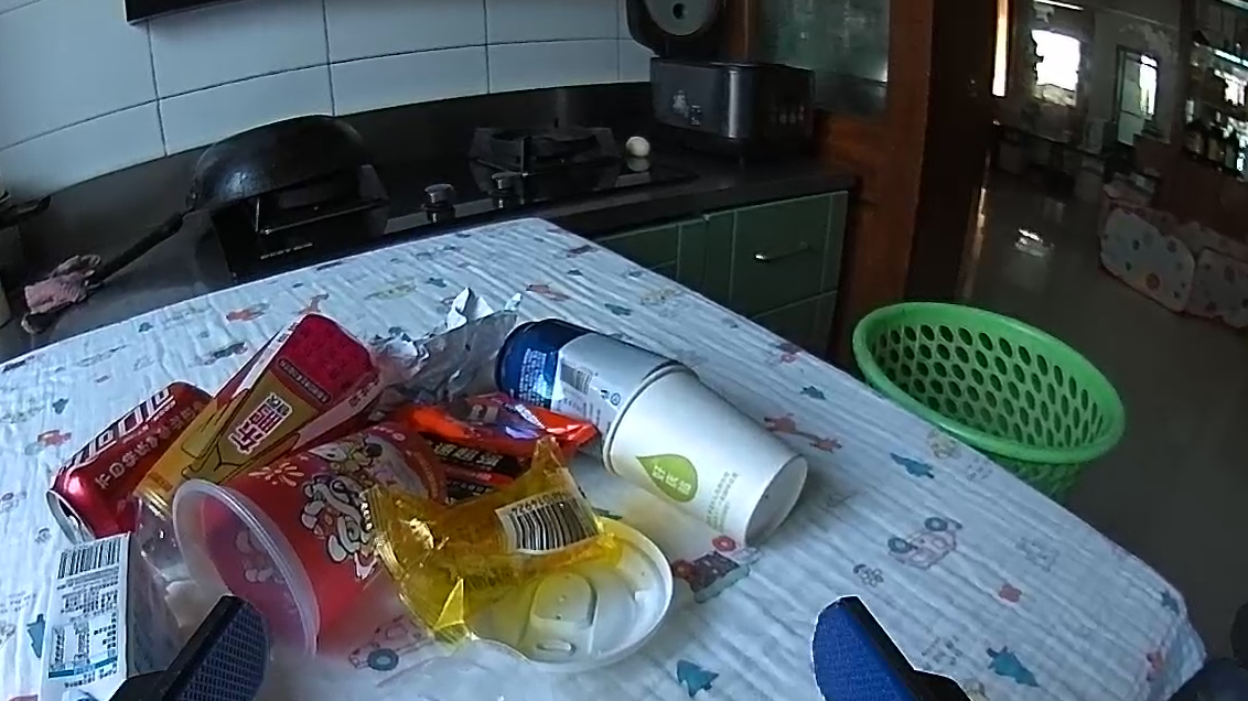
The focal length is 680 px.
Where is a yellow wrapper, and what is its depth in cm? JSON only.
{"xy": [458, 558], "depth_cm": 24.8}
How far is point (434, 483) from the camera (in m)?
0.327
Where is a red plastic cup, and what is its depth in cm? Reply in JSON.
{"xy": [280, 538], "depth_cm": 24.0}
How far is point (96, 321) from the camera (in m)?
0.689
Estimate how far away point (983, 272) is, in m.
2.810
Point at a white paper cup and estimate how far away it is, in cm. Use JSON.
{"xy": [678, 439], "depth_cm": 32.1}
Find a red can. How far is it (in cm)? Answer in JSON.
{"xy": [90, 503], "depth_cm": 29.3}
